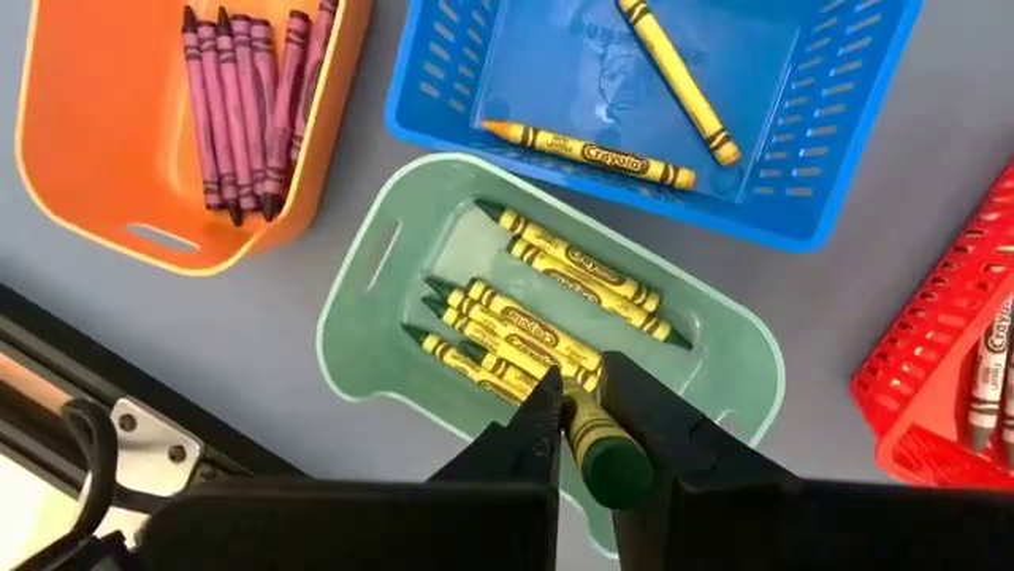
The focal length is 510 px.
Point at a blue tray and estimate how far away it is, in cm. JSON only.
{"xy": [824, 151], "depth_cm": 16.8}
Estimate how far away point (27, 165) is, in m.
0.20
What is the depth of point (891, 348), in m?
0.20
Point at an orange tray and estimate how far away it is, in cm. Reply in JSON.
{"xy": [95, 175], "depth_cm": 21.7}
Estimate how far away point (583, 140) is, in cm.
22.0
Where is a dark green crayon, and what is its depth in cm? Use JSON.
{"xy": [604, 452], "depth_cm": 6.7}
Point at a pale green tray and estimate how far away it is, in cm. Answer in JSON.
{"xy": [363, 294], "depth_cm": 20.2}
